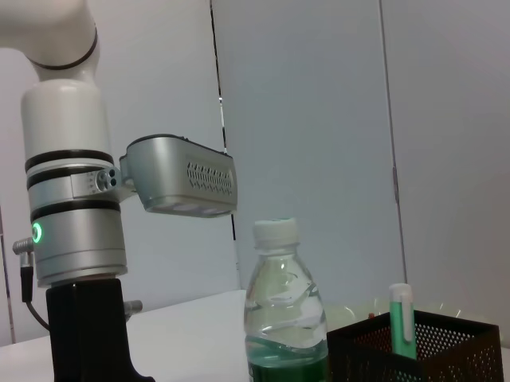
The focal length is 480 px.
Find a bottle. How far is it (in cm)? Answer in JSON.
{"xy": [279, 317], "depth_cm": 32.6}
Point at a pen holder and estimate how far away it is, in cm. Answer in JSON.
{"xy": [418, 350], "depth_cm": 32.6}
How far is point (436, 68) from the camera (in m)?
0.579
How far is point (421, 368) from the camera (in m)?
0.240
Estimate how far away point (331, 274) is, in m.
0.757
